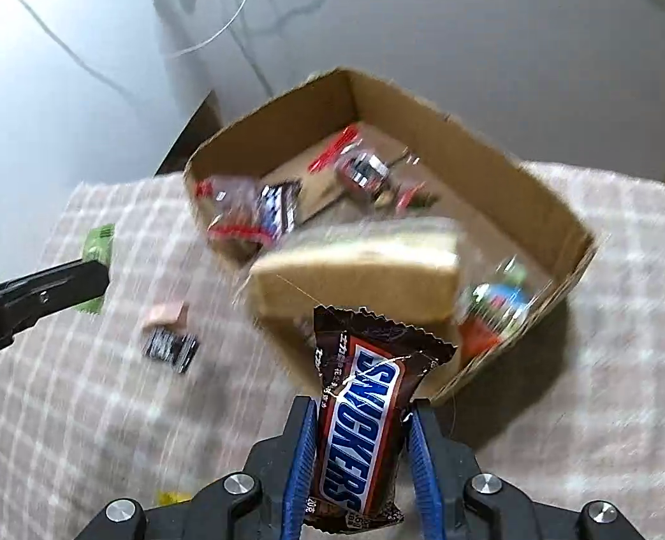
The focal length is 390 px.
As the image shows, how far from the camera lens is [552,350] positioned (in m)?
0.21

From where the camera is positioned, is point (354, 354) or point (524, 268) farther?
point (524, 268)

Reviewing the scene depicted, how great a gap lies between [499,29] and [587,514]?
0.66 metres

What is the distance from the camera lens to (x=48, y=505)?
9.32 inches

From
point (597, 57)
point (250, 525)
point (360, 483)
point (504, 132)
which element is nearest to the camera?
point (250, 525)

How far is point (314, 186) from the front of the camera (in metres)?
0.32

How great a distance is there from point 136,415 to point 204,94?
27.05 inches

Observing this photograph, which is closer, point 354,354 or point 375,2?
point 354,354

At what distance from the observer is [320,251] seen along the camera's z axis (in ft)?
0.63

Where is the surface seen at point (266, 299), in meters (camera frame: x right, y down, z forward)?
(-0.034, 0.015, 0.199)

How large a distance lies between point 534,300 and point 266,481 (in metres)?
0.20

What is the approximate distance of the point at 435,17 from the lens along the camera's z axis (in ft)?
1.71

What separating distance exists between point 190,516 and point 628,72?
2.494 feet

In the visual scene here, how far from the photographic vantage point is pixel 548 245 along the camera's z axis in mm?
217

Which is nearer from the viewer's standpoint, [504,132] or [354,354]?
[354,354]

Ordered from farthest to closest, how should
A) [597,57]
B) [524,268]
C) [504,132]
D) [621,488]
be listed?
1. [504,132]
2. [597,57]
3. [524,268]
4. [621,488]

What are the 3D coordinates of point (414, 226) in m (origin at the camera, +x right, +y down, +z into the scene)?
(0.041, -0.022, 0.195)

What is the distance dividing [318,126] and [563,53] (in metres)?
0.47

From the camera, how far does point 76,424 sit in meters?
0.27

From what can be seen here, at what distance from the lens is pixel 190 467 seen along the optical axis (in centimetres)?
23.0

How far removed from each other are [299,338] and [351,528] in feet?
0.39

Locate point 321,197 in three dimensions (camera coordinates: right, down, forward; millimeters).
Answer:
(-9, -57, 310)

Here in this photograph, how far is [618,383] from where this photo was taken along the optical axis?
185 millimetres
